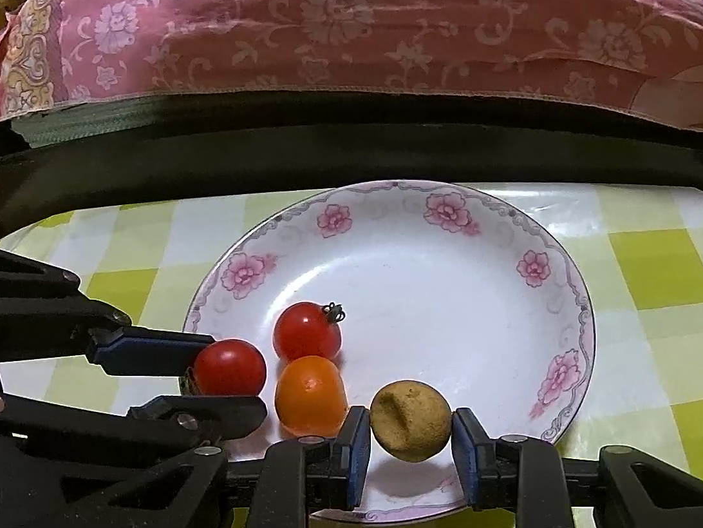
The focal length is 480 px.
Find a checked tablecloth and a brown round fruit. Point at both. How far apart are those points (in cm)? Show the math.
Checked tablecloth: pixel (700, 313), depth ≈ 22.4 cm
Brown round fruit: pixel (411, 420), depth ≈ 14.0 cm
Offset in the image plane ≈ 15.8 cm
Depth offset = 22.4 - 14.0 = 8.4 cm
Distance = sqrt(offset in the image plane^2 + depth offset^2) = sqrt(15.8^2 + 8.4^2) = 17.9 cm
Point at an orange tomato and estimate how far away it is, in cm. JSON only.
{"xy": [311, 395], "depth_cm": 18.0}
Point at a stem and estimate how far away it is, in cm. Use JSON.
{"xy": [334, 312], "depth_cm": 20.5}
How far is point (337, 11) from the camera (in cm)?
23.7
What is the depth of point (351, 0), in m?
0.234
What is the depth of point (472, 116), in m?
0.274
